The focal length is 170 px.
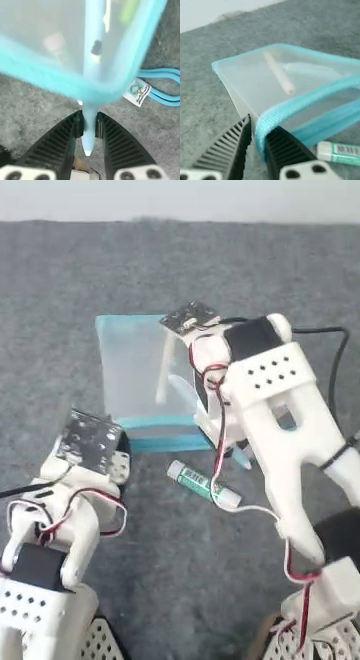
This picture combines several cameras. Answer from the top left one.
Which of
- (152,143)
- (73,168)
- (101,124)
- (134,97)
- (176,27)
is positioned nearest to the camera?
(101,124)

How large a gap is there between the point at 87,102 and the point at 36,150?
5.1 centimetres

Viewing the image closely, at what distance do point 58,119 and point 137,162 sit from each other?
164 mm

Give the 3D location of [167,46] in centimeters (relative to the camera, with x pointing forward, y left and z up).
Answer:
(17.5, -8.2, 4.6)

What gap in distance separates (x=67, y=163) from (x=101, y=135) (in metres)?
0.04

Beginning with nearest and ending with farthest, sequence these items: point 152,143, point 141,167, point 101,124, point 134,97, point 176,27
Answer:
point 141,167, point 101,124, point 176,27, point 134,97, point 152,143

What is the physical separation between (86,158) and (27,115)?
4.33 inches

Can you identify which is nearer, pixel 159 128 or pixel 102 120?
pixel 102 120

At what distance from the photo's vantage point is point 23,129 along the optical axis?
24.6 cm

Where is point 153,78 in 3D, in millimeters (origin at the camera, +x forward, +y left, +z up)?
(193, -74, 14)

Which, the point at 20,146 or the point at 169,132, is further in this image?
the point at 20,146

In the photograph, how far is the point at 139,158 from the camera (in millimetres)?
85

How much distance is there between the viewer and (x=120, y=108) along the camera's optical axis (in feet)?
0.71

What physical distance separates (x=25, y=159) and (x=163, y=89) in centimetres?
17.0

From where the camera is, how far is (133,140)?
0.10 metres

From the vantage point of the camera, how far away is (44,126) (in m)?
0.24

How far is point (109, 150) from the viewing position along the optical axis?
0.306ft

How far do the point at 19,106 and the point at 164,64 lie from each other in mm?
187

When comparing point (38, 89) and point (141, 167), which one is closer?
point (141, 167)

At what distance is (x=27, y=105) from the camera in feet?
0.74

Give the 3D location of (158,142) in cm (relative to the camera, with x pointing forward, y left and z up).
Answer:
(23.8, -9.9, -7.6)

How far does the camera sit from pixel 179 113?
0.21 m

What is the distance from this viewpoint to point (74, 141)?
107 millimetres
